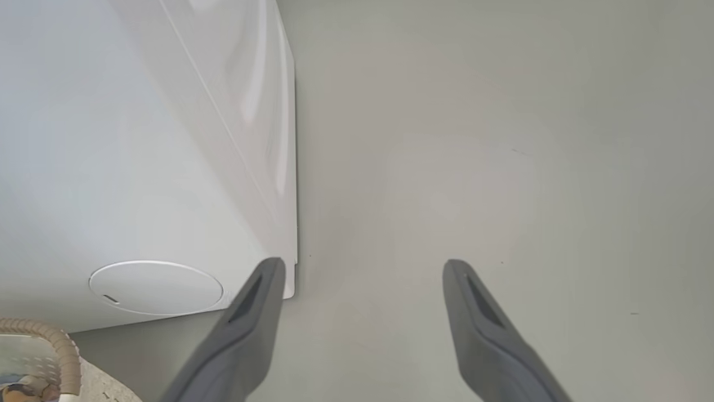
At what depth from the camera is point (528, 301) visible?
1.139 ft

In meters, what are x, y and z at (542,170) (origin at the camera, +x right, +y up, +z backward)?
(0.199, 0.032, -0.429)

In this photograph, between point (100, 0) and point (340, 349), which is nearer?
point (100, 0)

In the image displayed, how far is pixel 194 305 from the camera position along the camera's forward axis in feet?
1.224

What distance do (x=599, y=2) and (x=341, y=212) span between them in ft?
1.655

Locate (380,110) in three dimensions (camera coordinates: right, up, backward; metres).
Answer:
(0.032, 0.119, -0.532)

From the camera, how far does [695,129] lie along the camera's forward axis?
427mm

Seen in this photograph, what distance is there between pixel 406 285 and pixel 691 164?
31.8cm

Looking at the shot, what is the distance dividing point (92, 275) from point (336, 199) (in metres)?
0.246

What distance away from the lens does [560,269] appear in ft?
1.183

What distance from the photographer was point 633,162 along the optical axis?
0.417 meters

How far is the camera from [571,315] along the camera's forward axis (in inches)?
13.15

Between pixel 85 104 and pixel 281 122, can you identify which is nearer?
pixel 85 104

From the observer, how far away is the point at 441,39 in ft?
1.964

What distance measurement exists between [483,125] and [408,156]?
9.9 cm

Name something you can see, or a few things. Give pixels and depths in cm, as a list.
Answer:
- white washing machine (33, 115): 19.3 cm

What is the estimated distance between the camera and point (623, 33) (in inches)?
21.12

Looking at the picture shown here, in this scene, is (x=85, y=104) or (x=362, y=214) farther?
(x=362, y=214)
